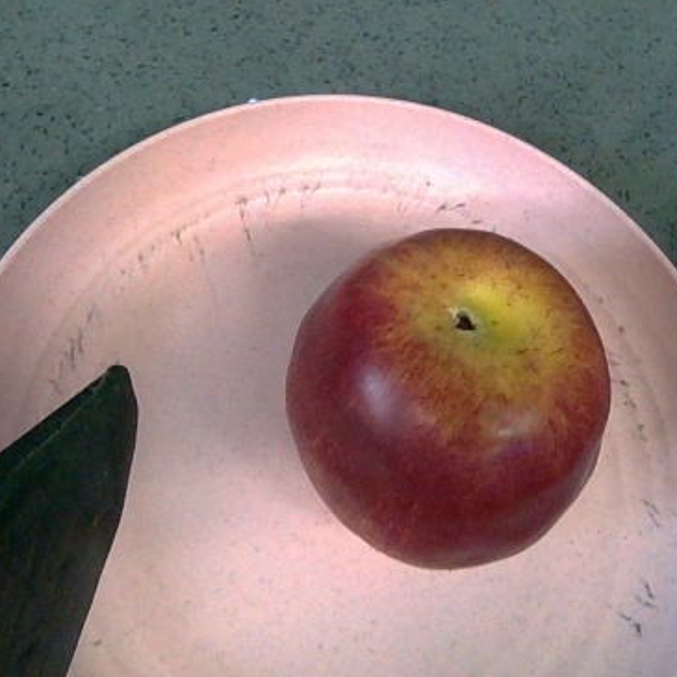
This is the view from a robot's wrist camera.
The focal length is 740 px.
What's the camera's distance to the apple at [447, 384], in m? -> Around 0.153m.
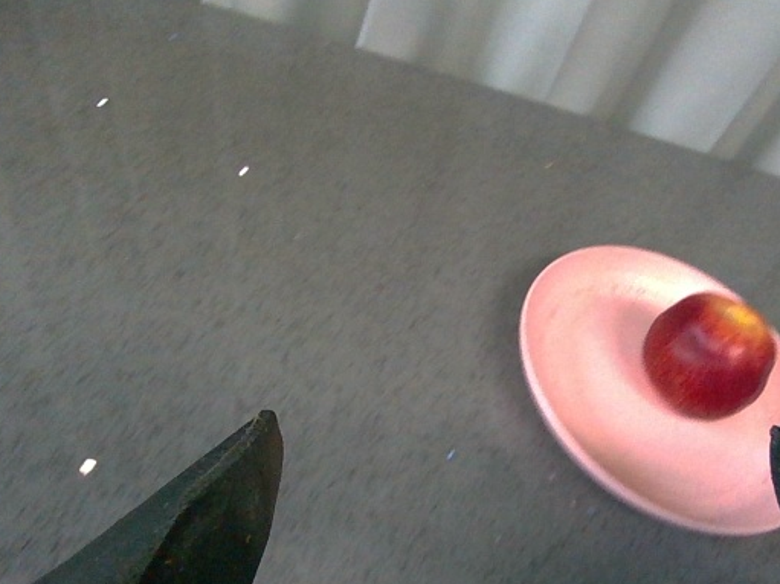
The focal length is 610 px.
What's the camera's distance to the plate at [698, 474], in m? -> Around 0.379m.
